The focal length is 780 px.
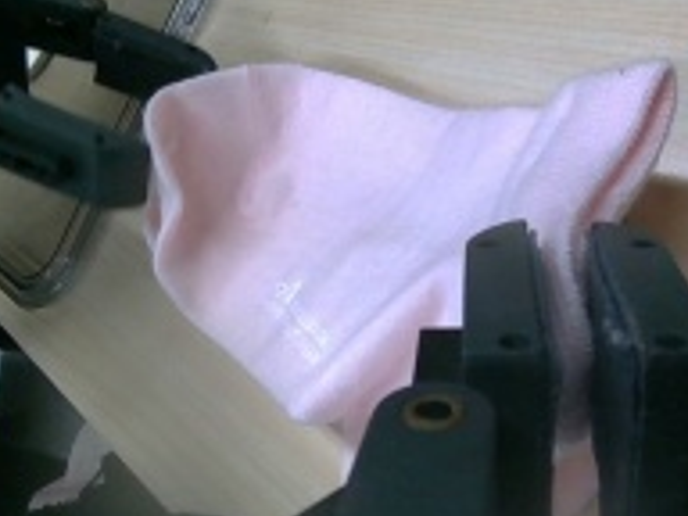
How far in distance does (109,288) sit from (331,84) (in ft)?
0.42

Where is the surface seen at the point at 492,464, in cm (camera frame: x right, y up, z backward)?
(1.2, -1.7, -6.3)

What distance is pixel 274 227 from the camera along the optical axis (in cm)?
21.5

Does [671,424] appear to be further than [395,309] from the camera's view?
No

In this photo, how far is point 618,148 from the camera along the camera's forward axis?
118 mm

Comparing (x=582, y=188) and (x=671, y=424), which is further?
(x=582, y=188)

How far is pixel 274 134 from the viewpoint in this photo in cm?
22.3

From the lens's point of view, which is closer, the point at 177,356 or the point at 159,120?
the point at 159,120

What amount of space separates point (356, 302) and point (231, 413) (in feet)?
0.20

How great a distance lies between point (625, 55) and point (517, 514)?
119 millimetres

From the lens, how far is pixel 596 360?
3.43 inches

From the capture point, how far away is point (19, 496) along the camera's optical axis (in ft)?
1.92

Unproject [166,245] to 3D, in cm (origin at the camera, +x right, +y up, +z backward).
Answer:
(-4.5, 0.3, -21.8)

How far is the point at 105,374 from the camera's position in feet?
0.93

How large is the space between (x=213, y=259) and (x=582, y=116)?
0.12 metres

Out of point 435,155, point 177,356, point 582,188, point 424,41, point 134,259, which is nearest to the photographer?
point 582,188

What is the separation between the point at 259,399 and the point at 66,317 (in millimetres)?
126

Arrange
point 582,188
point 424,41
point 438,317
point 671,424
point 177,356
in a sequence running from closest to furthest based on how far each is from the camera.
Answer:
point 671,424, point 582,188, point 438,317, point 424,41, point 177,356

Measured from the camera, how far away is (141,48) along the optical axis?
9.84 inches

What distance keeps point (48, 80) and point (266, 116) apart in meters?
0.22

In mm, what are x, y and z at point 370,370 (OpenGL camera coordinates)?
(7, -25, -173)

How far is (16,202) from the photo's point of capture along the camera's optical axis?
1.251ft

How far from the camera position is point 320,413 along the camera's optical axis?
17.7 centimetres
